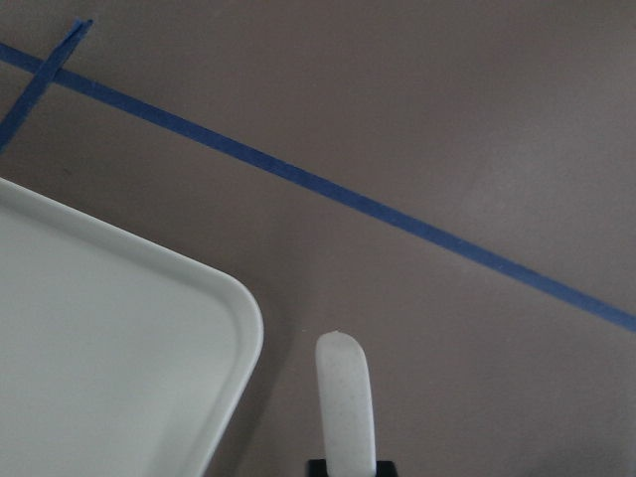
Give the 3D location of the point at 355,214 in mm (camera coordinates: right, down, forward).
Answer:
(21, -16, 269)

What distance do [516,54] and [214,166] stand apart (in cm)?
22.3

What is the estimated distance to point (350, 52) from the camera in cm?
29.9

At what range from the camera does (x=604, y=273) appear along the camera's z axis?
0.932 feet

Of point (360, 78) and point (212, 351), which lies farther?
point (360, 78)

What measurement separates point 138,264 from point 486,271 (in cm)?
19.5

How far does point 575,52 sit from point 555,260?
0.161 m

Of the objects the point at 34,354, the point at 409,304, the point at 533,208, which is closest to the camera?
the point at 34,354

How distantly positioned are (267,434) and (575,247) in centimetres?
21.3

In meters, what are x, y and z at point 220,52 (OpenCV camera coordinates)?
(-0.060, -0.116, 0.284)

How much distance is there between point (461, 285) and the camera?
10.51 inches

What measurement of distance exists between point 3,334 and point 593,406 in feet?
1.025

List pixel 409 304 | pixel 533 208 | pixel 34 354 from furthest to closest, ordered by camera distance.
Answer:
pixel 533 208
pixel 409 304
pixel 34 354

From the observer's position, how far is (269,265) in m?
0.252

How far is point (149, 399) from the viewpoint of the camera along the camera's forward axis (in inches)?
8.79

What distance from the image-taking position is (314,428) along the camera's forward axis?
0.763 feet

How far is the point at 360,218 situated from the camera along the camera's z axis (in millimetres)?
269

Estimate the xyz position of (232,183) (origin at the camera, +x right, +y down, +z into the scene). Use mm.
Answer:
(-49, -33, 262)

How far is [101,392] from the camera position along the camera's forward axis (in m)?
0.221

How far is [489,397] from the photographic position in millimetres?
252

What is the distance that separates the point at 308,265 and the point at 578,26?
0.273 metres

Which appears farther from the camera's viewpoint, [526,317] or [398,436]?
[526,317]
